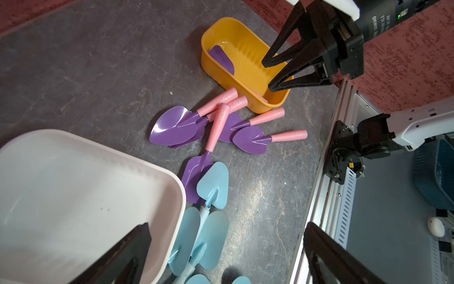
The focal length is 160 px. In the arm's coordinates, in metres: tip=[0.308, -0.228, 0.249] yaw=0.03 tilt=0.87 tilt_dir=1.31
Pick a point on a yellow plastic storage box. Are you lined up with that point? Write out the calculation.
Yellow plastic storage box: pixel (208, 64)
Spot straight below the gripper: (187, 212)
Offset right in the image ≈ 0.024 m
Offset up in the image ≈ 0.306 m
Image right, in the arm's axes = (cos(yaw), sin(yaw)) = (cos(0.03), sin(0.03)) = (1.000, 0.030)
Image up, in the arm's axes = (-sin(yaw), cos(yaw)) = (-0.030, 1.000)
Move = offset right * image right + offset up * image up = 0.024 * (1.000, 0.030) + 0.306 * (-0.030, 1.000) = (0.015, 0.307) m
Target = tip + move = (0.308, -0.228) + (0.015, 0.307) = (0.323, 0.079) m
Distance to move = sqrt(0.015^2 + 0.307^2) = 0.307 m
Lined up (within 0.02 m)? 0.307 >= 0.02, so no
